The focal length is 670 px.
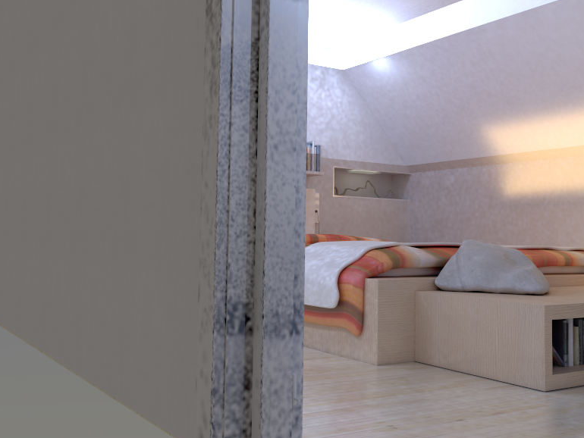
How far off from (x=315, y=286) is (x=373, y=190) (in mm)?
4244

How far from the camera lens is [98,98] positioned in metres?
2.47

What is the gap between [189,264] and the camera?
5.79ft

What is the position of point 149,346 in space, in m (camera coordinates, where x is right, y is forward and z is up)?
(-0.42, 1.98, -0.38)

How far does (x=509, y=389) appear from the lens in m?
2.47

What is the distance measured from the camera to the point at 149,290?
6.53 feet

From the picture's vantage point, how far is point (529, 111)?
555 centimetres

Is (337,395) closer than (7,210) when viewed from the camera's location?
Yes

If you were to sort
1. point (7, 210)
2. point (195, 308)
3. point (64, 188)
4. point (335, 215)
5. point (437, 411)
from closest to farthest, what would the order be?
point (195, 308) → point (437, 411) → point (64, 188) → point (7, 210) → point (335, 215)

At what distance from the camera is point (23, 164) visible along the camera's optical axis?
11.5ft

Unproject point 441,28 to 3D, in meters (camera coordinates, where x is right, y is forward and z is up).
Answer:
(1.22, 5.51, 1.56)

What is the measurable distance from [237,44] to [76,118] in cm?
161

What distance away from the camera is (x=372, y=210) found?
684 centimetres

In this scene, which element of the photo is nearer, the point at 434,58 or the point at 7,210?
the point at 7,210

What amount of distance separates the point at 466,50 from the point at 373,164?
1685 millimetres

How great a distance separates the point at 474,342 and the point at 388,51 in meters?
3.92

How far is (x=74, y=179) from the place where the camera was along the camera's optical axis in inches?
106

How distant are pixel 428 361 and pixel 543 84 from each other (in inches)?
126

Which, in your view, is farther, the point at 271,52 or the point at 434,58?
the point at 434,58

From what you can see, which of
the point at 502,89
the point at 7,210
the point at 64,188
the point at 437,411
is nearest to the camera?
the point at 437,411

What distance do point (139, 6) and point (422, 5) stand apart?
12.0 ft

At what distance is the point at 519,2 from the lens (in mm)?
4894

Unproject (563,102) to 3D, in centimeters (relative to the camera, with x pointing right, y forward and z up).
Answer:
(210, 528, 90)
